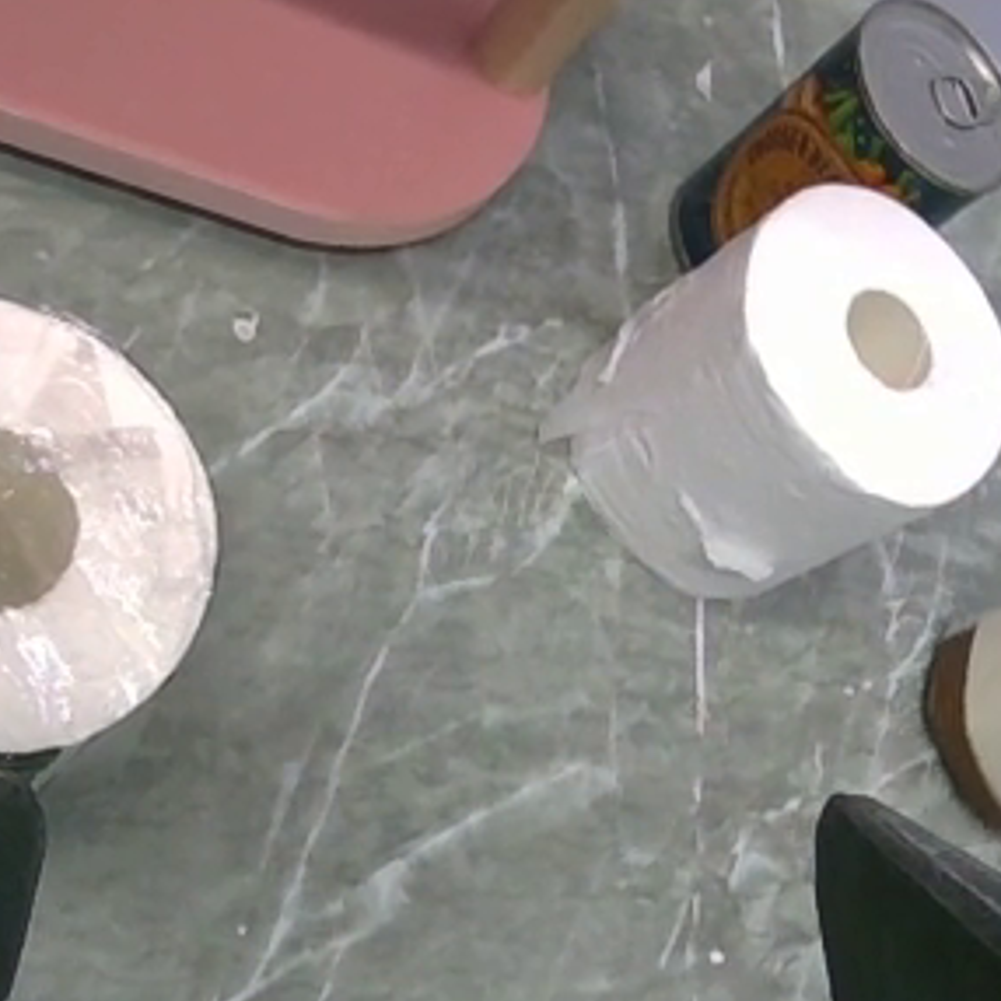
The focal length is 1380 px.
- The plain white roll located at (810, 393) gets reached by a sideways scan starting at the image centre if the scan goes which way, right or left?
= right
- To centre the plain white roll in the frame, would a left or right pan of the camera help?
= right
